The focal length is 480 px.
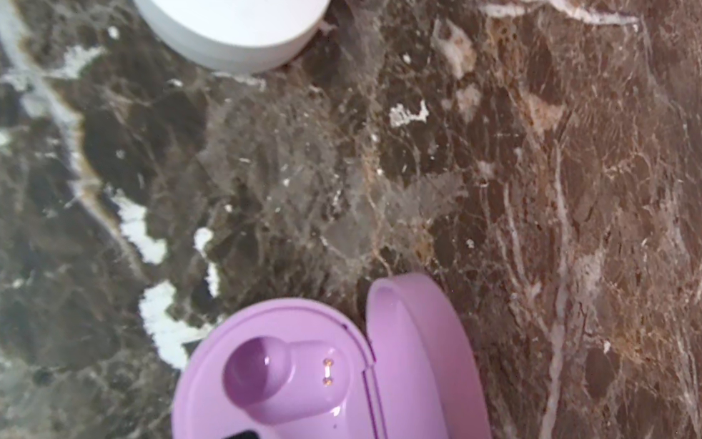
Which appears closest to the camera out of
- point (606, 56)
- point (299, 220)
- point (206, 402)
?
point (206, 402)

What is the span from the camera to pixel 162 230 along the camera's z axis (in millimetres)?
121

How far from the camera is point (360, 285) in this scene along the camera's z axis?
13.2 cm

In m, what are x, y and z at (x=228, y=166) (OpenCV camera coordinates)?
(-0.027, -0.011, 0.125)

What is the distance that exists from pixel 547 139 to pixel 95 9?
12.2 centimetres

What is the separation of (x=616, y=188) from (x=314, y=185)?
4.24 inches

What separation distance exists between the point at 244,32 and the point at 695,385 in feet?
0.630

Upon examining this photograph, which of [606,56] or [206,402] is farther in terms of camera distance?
[606,56]

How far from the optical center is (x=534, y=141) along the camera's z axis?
149 mm

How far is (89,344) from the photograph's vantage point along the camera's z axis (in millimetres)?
117

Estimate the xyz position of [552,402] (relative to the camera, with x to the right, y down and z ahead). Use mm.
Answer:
(65, 56, 145)

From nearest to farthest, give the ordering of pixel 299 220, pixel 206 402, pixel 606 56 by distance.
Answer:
pixel 206 402 → pixel 299 220 → pixel 606 56

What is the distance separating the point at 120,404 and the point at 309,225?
5.2cm

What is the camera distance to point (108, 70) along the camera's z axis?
0.121 meters

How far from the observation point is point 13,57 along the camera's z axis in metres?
0.117

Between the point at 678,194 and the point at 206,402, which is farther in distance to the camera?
the point at 678,194

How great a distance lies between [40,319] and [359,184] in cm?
7.0

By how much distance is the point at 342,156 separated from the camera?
0.434 ft

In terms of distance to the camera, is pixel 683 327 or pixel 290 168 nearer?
pixel 290 168

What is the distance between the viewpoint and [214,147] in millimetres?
125

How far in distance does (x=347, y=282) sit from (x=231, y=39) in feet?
0.196

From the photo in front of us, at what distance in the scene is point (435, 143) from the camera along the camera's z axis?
140 mm

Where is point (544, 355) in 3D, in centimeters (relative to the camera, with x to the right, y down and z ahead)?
(6.2, 4.2, 14.6)
